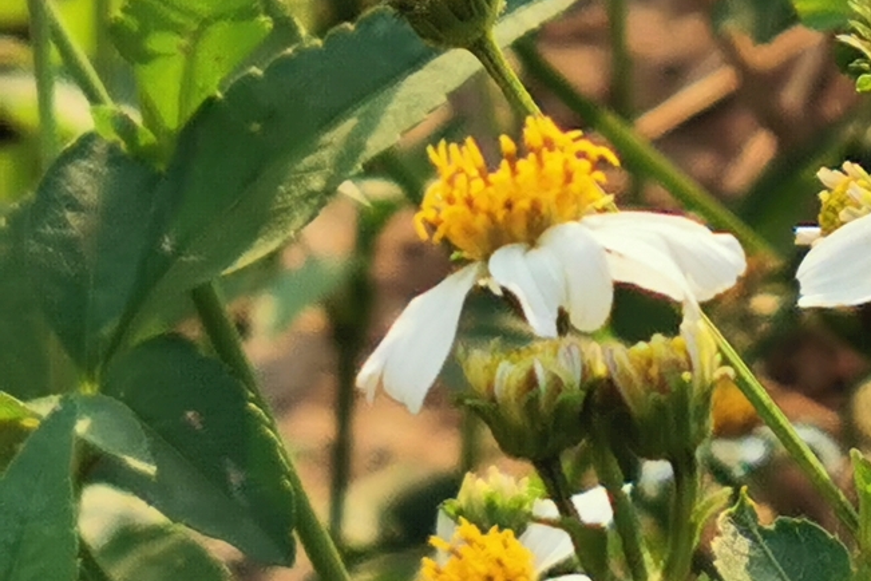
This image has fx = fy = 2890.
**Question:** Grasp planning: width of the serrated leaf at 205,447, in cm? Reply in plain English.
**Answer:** Width-wise, the serrated leaf at 205,447 comes in at 1.0 centimeters.

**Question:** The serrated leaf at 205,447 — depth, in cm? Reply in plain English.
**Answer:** The z-distance from the camera to the serrated leaf at 205,447 is 19.7 centimeters.

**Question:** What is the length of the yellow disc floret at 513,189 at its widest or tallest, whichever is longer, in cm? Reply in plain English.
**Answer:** The estimate for the length of the yellow disc floret at 513,189 is 1.3 centimeters.

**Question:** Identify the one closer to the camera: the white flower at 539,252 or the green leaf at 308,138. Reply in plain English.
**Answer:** Of the white flower at 539,252 and the green leaf at 308,138, nearest the camera position is the white flower.

